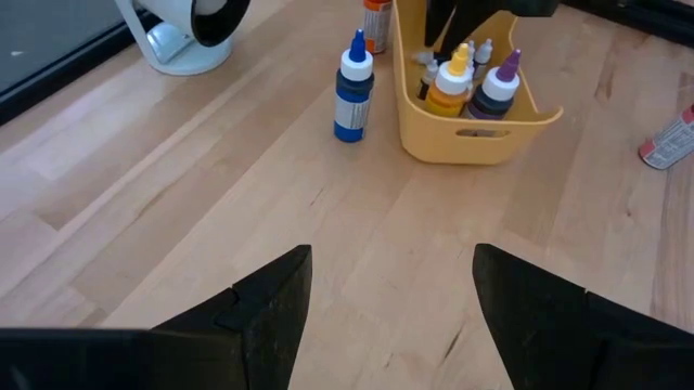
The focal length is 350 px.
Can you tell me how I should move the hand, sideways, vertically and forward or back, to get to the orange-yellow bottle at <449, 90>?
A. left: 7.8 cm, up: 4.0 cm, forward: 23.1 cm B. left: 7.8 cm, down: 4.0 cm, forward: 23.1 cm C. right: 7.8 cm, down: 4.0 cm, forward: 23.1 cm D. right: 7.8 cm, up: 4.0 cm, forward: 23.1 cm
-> D
